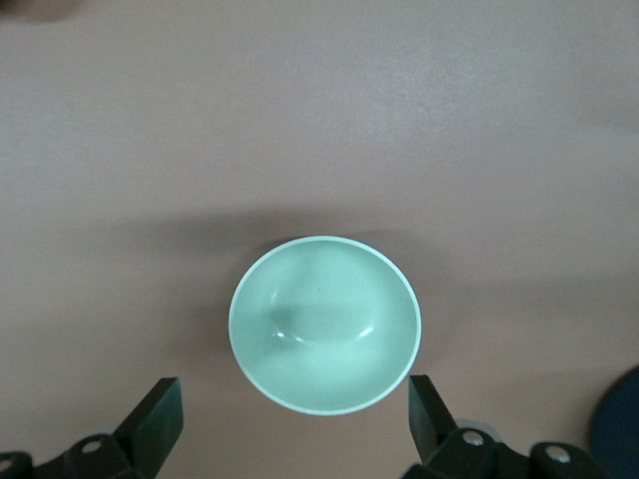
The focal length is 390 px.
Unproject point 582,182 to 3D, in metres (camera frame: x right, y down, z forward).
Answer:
(0.197, -0.045, 0.290)

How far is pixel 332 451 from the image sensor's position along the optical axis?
1.140 ft

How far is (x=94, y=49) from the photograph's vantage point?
0.924 ft

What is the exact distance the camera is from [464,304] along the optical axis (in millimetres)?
314

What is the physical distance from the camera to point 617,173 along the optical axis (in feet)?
0.943

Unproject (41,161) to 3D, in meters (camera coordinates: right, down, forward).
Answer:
(-0.220, -0.063, 0.300)

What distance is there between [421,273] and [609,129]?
173mm

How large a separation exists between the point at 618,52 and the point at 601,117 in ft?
0.143

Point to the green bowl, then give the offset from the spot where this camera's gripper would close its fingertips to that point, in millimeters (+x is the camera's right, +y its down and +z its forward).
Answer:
[325, 325], offset (14, 10, 155)

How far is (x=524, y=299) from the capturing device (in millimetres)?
311

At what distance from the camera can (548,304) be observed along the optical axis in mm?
311

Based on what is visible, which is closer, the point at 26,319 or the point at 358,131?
the point at 358,131

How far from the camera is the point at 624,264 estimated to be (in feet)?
0.992

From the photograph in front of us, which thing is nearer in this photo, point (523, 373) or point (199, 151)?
point (199, 151)

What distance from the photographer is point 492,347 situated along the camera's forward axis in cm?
32.1

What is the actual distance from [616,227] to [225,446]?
37.7 centimetres

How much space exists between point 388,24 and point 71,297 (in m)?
0.332

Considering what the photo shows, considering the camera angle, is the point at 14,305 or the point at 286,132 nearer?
the point at 286,132
